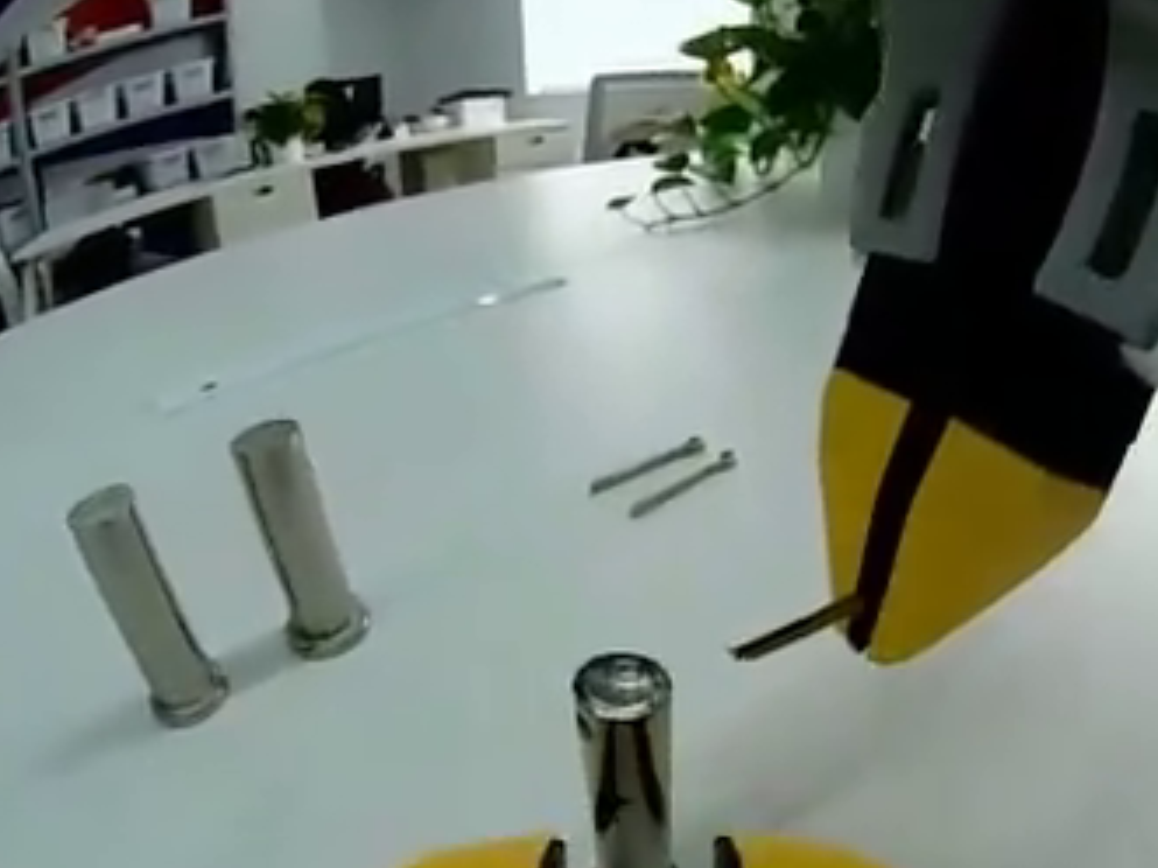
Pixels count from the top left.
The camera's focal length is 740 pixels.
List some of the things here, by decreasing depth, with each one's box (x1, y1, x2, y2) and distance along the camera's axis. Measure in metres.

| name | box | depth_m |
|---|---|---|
| white storage box | [143, 147, 192, 192] | 3.842 |
| white storage box | [171, 56, 217, 105] | 3.713 |
| white storage box | [119, 70, 168, 119] | 3.525 |
| white storage box | [77, 84, 119, 133] | 3.346 |
| green potted plant | [245, 91, 325, 164] | 2.715 |
| white mesh chair | [584, 70, 710, 161] | 1.922 |
| shiny metal cylinder | [231, 420, 371, 662] | 0.194 |
| shiny metal cylinder | [66, 483, 227, 728] | 0.170 |

